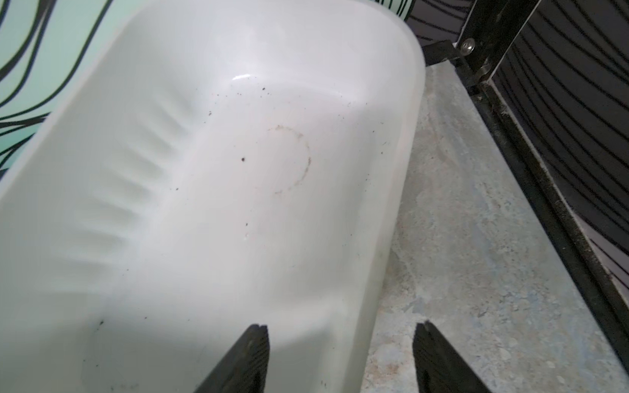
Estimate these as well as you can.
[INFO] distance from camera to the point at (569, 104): 17.9 cm
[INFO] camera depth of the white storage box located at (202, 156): 18.7 cm
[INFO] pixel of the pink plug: not found
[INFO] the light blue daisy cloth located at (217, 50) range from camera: can't see any light blue daisy cloth
